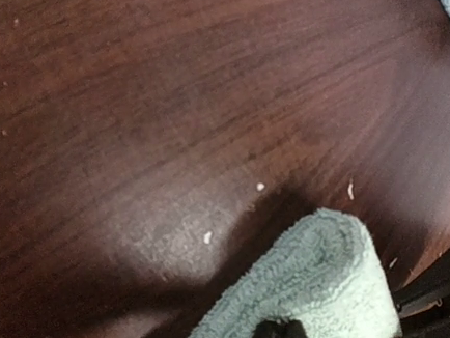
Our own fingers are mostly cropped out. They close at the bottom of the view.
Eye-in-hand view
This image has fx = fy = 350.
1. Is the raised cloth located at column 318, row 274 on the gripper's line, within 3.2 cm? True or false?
True.
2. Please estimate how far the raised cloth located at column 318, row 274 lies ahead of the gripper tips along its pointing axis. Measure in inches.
0.4 in.
